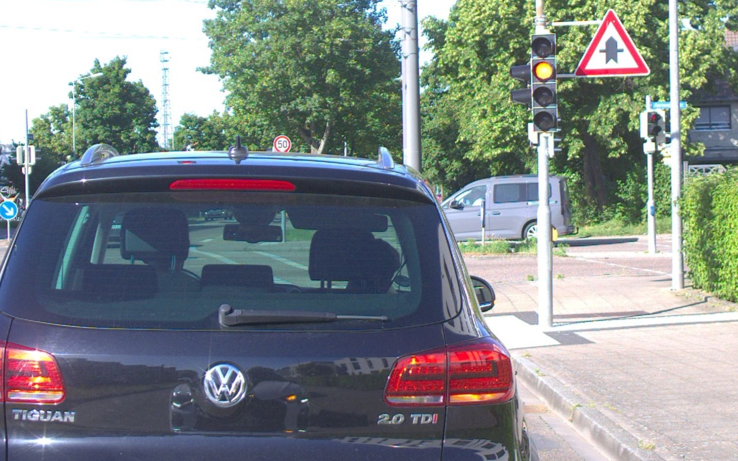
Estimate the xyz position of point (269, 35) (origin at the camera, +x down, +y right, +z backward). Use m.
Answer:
(-7.98, -4.11, -71.90)

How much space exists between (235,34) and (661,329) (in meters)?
52.6

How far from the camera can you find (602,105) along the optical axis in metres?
50.1

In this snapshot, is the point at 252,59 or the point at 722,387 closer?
the point at 722,387

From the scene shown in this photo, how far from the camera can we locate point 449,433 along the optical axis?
15.7 ft

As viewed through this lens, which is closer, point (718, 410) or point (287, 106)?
point (718, 410)

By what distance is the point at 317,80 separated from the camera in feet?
221

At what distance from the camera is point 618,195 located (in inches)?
2053

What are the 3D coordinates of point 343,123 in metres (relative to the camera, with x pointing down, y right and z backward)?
(-4.20, -0.99, -68.88)

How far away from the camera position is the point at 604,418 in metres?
11.4

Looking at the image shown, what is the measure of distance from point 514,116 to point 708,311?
29.1 m

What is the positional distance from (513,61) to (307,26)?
1848 cm

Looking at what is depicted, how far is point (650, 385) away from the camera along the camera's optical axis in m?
13.3

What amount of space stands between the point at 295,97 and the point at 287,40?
337cm

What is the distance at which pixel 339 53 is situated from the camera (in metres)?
66.0

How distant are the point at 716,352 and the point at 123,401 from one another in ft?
38.5

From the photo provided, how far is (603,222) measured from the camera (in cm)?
5205

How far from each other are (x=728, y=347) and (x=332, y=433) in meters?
12.1

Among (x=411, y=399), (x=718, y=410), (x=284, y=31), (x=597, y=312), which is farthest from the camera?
(x=284, y=31)

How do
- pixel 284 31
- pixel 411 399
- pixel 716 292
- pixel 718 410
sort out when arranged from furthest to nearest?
1. pixel 284 31
2. pixel 716 292
3. pixel 718 410
4. pixel 411 399

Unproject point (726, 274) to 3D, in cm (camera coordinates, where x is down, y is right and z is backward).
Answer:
(55, 446, -2195)

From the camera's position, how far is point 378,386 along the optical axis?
15.4 feet
